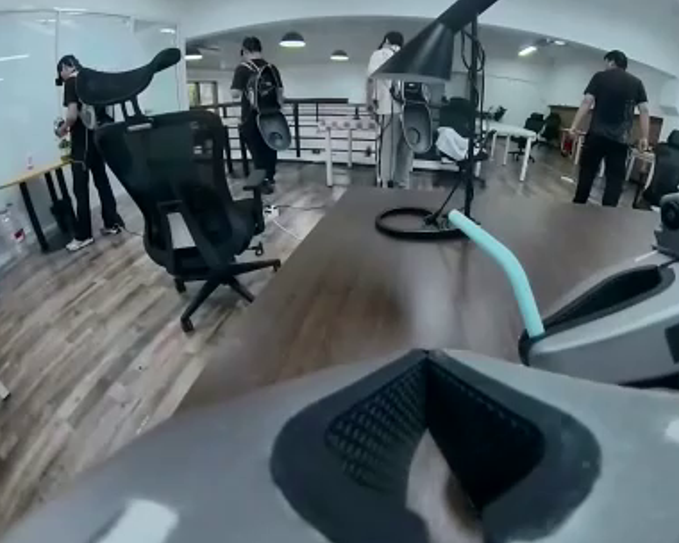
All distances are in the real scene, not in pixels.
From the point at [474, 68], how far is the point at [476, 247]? 331 millimetres
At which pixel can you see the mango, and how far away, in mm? not in the image
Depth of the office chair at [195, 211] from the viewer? 1077 millimetres
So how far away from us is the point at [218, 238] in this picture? 1179 millimetres
